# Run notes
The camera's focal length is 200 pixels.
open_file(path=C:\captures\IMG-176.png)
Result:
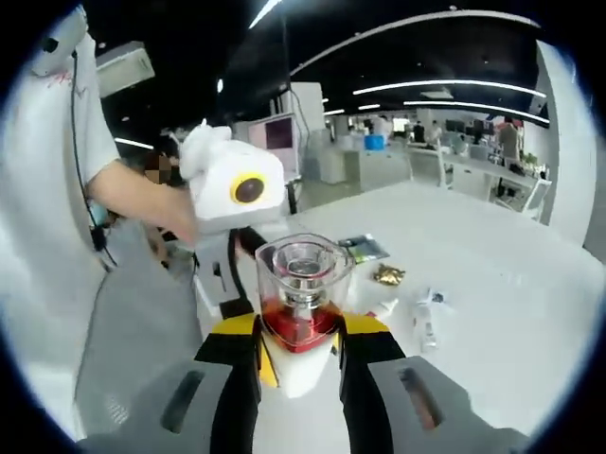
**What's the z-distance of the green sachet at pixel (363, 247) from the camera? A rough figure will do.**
Approximately 483 millimeters

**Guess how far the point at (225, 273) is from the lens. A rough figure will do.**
Approximately 141 millimeters

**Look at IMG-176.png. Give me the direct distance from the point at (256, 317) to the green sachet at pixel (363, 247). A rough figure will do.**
Approximately 421 millimeters

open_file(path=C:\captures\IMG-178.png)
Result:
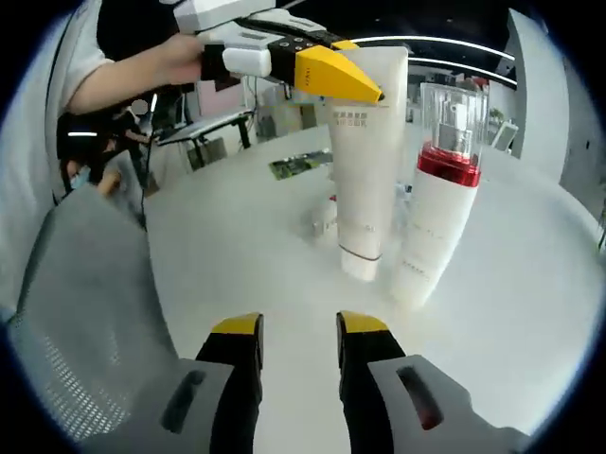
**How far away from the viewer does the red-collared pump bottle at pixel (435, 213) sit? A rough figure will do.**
Approximately 90 millimeters

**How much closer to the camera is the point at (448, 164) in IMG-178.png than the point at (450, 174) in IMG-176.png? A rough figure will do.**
1687 millimeters

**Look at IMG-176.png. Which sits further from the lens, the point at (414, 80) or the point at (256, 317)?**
The point at (414, 80)

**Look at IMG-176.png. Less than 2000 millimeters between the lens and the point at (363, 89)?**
No

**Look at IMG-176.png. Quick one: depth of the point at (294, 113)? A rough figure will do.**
Approximately 631 millimeters

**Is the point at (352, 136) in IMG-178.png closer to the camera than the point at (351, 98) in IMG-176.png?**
Yes

